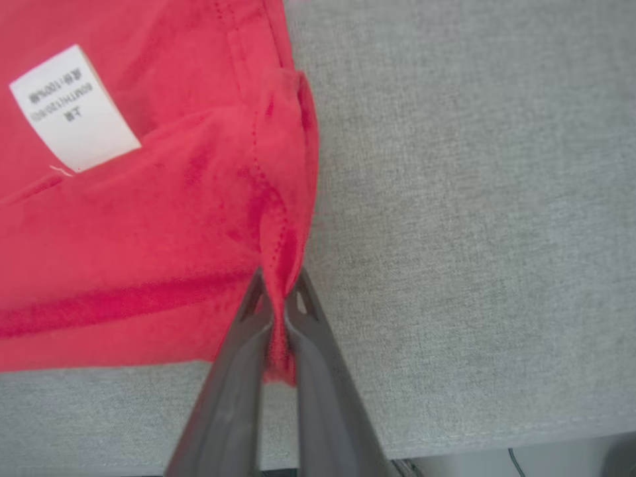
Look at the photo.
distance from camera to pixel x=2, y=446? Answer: 12.8 centimetres
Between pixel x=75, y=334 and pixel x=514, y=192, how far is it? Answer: 18.3 centimetres
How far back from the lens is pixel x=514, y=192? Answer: 12.3 centimetres
